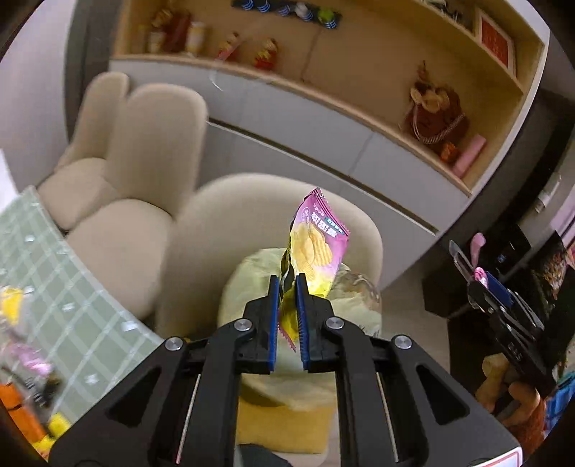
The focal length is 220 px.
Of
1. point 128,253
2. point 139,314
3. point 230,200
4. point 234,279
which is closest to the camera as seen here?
point 234,279

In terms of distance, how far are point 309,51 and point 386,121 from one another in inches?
16.75

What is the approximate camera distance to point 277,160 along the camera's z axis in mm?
722

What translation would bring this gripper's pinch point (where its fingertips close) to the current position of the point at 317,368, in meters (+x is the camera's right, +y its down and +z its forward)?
(0.011, 0.014, -0.065)

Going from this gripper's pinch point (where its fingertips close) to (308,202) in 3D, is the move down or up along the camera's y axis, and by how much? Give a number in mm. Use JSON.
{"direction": "up", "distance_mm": 56}

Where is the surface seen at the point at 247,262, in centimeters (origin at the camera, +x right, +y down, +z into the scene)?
(-5.3, 4.5, 30.1)

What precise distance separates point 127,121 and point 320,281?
32.34 inches

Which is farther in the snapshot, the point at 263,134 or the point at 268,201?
the point at 263,134

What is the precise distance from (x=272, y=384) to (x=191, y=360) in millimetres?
209

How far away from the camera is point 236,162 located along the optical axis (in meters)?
0.775

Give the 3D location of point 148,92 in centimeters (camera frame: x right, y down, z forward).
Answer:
(-45.7, -45.9, 52.6)

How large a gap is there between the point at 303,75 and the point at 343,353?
969mm

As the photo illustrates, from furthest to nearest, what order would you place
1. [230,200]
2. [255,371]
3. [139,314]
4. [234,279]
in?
[139,314], [230,200], [234,279], [255,371]

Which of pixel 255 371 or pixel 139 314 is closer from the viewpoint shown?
pixel 255 371

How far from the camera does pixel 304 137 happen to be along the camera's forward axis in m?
0.653

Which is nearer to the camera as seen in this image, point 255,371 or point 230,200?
point 255,371

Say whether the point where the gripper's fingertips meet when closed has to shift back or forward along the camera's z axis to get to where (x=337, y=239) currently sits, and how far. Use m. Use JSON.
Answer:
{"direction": "forward", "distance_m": 0.035}

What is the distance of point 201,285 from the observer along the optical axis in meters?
0.332

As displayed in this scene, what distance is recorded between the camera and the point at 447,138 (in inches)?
26.64

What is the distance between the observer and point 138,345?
20.0 centimetres

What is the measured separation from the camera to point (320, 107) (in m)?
0.574

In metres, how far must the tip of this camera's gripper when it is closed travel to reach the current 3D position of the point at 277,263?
0.205

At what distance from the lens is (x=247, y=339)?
0.241ft

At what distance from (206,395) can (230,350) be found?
21 millimetres

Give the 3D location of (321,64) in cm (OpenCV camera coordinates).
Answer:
(14.4, -66.6, 70.4)

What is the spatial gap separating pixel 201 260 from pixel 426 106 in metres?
0.910

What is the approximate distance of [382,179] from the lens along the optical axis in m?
0.654
